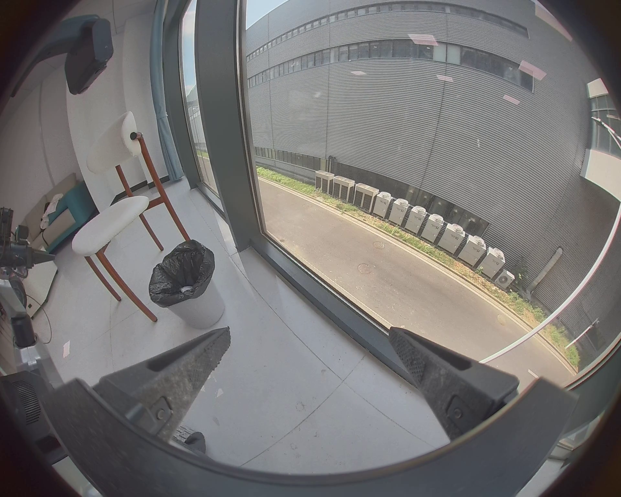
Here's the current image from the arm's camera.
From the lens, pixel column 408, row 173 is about 30.2 cm away.
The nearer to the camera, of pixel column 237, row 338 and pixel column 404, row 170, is pixel column 404, row 170.
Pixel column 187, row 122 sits 125.5 cm from the camera.
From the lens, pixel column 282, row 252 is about 81.1 cm away.
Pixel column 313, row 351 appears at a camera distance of 52.4 cm.
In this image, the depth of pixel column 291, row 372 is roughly 47.1 cm.
